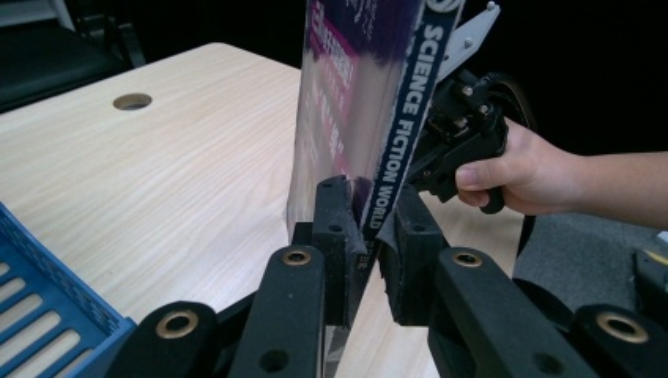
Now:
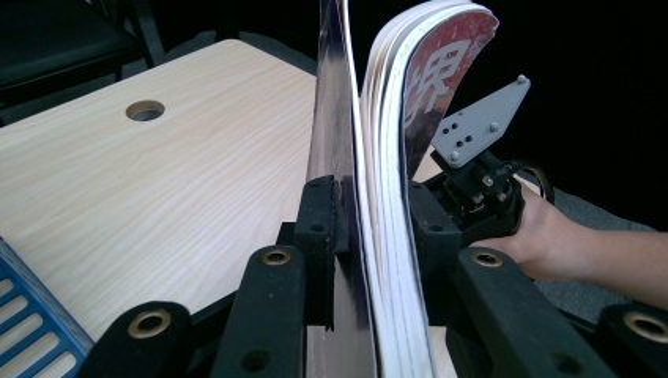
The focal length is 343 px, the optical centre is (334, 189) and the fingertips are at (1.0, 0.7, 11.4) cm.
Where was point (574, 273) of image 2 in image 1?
[565, 195]
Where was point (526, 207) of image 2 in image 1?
[510, 133]
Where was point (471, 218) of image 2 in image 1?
[457, 141]
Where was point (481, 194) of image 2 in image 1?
[464, 118]
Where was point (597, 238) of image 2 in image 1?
[583, 159]
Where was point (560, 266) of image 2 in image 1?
[549, 187]
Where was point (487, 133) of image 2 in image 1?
[462, 49]
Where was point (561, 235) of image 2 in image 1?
[547, 156]
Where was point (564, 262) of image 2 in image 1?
[554, 181]
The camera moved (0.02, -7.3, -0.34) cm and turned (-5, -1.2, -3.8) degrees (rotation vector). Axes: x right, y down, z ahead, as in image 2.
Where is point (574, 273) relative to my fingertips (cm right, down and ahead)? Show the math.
Match in image 1: (565, 195)
Lens distortion: small
Without the rotation = (565, 195) rotated by (5, 1.2, 3.8) degrees = (576, 181)
Disparity in y = 181 - 273 = -92 px
Pixels from centre = 181 - 189 = -8 px
Depth = (focal length · move down - pixels from centre · move ahead) / disparity = (343 · (-7.3) - (-8) · (-0.34)) / (-92) = (-2503.9 - 2.72) / (-92) = -2506.62 / (-92) = 27.2 cm
Right of the camera ≈ 19.3 cm
Down from the camera ≈ 6.7 cm
From the fingertips = (right, down, depth) - fingertips = (19.3, 6.7, 27.2) - (1.0, 0.7, 11.4) = (18.3, 6.0, 15.8) cm
Is that point where the fingertips would close? no
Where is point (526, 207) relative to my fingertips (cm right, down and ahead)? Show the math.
Match in image 1: (510, 133)
Lens distortion: small
Without the rotation = (510, 133) rotated by (5, 1.2, 3.8) degrees = (527, 113)
Disparity in y = 113 - 207 = -94 px
Pixels from centre = 113 - 189 = -76 px
Depth = (focal length · move down - pixels from centre · move ahead) / disparity = (343 · (-7.3) - (-76) · (-0.34)) / (-94) = (-2503.9 - 25.84) / (-94) = -2529.74 / (-94) = 26.9 cm
Right of the camera ≈ 15.3 cm
Down from the camera ≈ 1.4 cm
From the fingertips = (right, down, depth) - fingertips = (15.3, 1.4, 26.9) - (1.0, 0.7, 11.4) = (14.3, 0.7, 15.5) cm
Is that point where the fingertips would close? no
